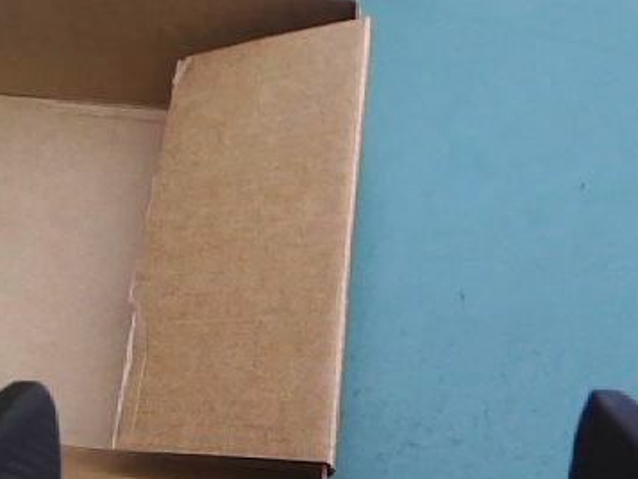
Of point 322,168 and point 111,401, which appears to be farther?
point 111,401

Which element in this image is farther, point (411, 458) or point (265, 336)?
point (411, 458)

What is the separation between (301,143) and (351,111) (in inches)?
0.92

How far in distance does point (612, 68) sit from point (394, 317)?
7.22 inches

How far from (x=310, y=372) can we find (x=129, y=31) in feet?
0.677

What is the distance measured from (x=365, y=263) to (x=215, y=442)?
0.554 ft

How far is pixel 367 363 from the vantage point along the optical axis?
0.423 metres

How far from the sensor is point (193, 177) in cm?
36.6

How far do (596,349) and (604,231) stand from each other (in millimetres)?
61

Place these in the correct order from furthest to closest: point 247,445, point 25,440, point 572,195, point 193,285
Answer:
point 572,195 → point 193,285 → point 247,445 → point 25,440

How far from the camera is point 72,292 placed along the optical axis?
43.6 centimetres

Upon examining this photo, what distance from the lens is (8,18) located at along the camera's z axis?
41.5 cm

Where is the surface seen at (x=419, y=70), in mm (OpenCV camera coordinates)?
(54, -92, 477)

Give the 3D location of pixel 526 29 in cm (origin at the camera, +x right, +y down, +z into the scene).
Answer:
(11.4, -11.5, 48.5)

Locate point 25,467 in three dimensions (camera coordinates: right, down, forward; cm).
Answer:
(-3.6, 2.8, 10.8)

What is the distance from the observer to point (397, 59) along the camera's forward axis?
1.573 feet

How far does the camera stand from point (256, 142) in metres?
0.361

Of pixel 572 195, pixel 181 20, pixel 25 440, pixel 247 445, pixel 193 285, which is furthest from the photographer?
pixel 572 195

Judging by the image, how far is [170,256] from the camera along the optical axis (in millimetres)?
348

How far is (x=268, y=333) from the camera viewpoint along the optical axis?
0.307 metres

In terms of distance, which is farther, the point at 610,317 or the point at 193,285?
the point at 610,317

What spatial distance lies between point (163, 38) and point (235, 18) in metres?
0.041

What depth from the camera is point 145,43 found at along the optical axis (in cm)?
42.0
